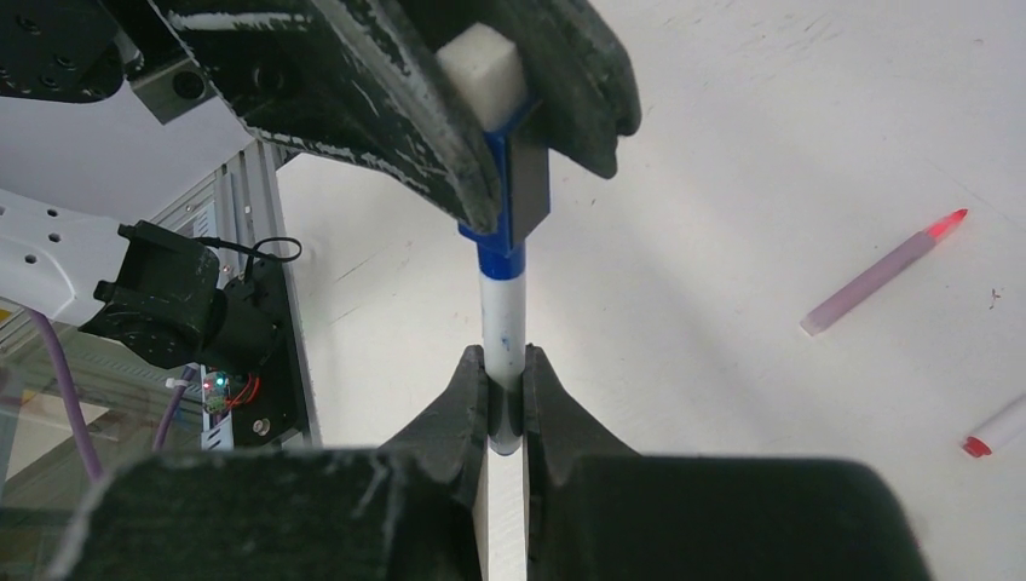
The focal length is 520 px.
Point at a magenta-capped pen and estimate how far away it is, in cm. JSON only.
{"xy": [914, 248], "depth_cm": 28.3}
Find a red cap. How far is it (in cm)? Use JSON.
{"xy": [974, 447], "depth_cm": 23.8}
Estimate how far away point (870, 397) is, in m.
0.267
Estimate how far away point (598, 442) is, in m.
0.083
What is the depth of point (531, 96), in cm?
7.3
